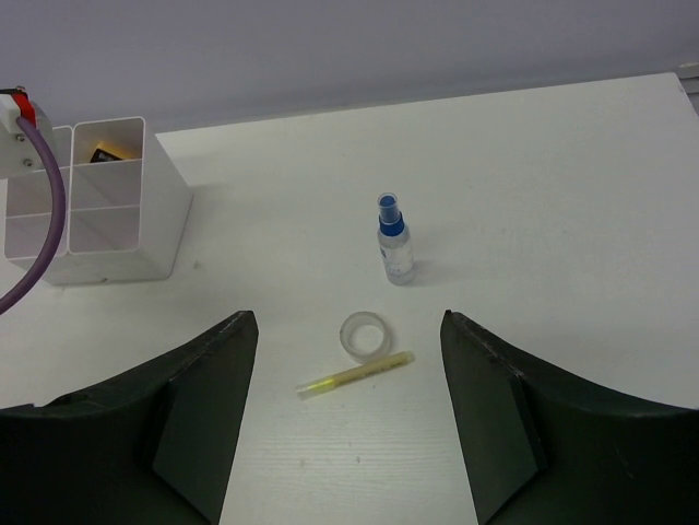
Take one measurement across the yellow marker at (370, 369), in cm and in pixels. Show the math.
True size ≈ 12.3 cm
Edge pixels: (297, 394), (413, 355)
Size in the image = sqrt((413 - 297)^2 + (394 - 355)^2) = 122 px
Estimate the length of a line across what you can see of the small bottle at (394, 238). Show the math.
True size ≈ 2.9 cm
Edge pixels: (380, 241), (410, 236)
Size in the image = sqrt((410 - 380)^2 + (241 - 236)^2) = 30 px
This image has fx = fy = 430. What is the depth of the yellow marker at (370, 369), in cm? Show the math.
Distance from the camera = focal length * true size / size in the image = 430 * 12.3 / 122 = 43.4 cm
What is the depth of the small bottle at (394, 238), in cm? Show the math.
Distance from the camera = focal length * true size / size in the image = 430 * 2.9 / 30 = 41.6 cm
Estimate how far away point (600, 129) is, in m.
0.529
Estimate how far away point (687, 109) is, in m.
0.519
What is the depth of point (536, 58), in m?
0.586
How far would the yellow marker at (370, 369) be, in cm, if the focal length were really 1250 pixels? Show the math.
Distance from the camera = focal length * true size / size in the image = 1250 * 12.3 / 122 = 126.0 cm
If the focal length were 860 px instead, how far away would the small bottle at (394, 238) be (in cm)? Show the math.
Distance from the camera = focal length * true size / size in the image = 860 * 2.9 / 30 = 83.1 cm
